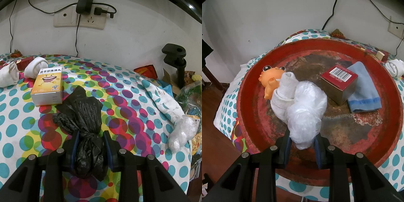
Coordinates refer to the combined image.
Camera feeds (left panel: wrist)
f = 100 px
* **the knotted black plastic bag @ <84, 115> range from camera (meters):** 0.11
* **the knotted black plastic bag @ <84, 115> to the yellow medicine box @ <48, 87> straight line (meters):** 0.08
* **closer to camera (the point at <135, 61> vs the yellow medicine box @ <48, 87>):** yellow medicine box @ <48, 87>
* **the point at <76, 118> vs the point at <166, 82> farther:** point at <166, 82>
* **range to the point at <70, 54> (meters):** 0.31
